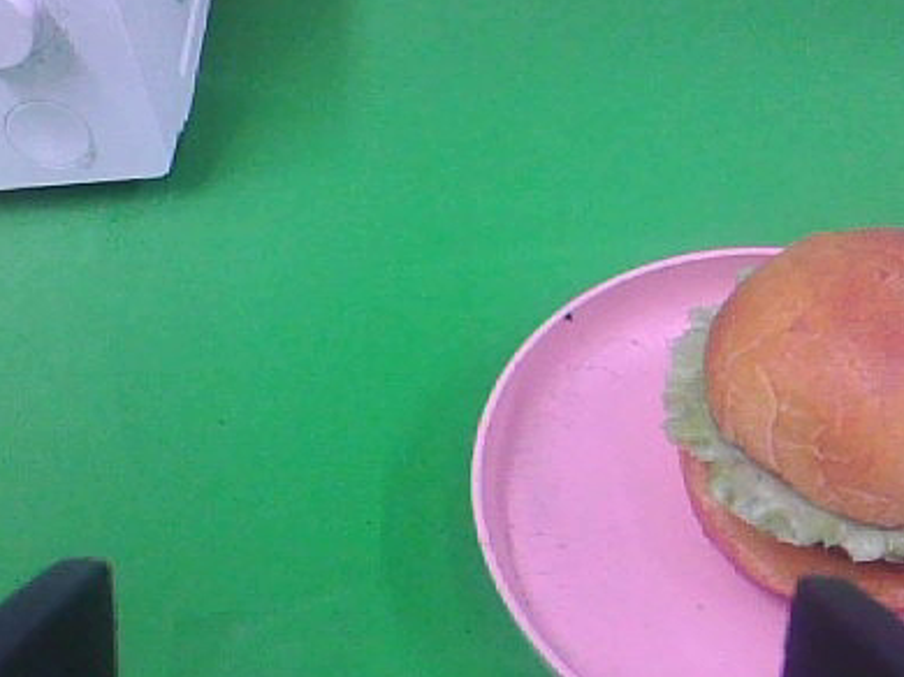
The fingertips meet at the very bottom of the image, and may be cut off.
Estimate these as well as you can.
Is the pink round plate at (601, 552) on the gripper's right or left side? right
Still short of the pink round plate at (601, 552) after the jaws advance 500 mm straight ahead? No.
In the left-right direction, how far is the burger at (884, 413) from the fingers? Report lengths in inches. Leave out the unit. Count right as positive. +4.6
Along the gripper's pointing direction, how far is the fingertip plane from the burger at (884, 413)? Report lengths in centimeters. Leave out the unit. 17.9
